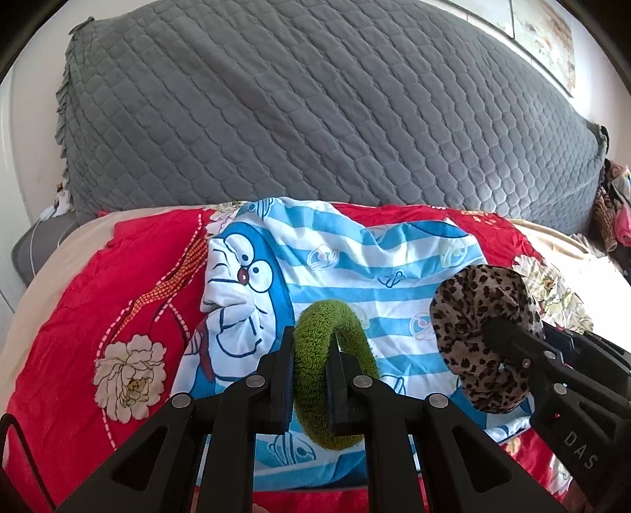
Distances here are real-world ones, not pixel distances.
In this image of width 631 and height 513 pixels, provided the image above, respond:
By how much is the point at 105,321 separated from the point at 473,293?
0.326 metres

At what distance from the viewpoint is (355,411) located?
69 millimetres

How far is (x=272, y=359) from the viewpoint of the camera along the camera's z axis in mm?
95

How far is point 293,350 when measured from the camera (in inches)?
3.88

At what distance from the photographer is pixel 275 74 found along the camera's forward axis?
34.0 centimetres

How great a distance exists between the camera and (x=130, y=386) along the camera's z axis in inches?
6.10

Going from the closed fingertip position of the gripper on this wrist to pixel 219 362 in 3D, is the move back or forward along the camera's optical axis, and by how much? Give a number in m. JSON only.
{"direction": "forward", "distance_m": 0.047}

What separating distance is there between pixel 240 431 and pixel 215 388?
5.17 inches

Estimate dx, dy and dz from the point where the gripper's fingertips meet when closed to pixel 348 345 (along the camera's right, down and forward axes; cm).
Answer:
(2.2, 0.9, 0.8)

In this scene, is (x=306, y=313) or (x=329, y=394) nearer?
(x=329, y=394)

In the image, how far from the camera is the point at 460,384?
0.175m

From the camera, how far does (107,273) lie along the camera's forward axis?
0.794 feet

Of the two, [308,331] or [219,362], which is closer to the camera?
[308,331]

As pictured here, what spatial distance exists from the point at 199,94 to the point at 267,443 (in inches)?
20.86

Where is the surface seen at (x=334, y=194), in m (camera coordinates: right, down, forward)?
(0.045, -0.154, 0.477)

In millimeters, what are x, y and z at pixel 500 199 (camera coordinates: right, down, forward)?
(519, -197, 502)

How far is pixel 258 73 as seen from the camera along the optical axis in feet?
1.093

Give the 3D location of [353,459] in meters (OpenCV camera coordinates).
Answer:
(0.025, 0.114, 0.113)

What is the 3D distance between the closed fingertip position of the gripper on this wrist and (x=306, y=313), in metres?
0.023

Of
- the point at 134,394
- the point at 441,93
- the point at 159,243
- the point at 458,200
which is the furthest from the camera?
the point at 458,200

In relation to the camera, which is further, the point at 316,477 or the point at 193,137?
the point at 193,137

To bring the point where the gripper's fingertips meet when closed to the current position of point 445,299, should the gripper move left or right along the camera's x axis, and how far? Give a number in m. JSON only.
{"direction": "right", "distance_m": 0.078}

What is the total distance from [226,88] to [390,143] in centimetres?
34.1

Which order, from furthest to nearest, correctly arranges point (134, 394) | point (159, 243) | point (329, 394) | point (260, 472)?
point (159, 243) → point (134, 394) → point (260, 472) → point (329, 394)

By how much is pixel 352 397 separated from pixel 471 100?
0.634 m

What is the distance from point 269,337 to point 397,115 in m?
0.466

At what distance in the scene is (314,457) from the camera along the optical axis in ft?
0.441
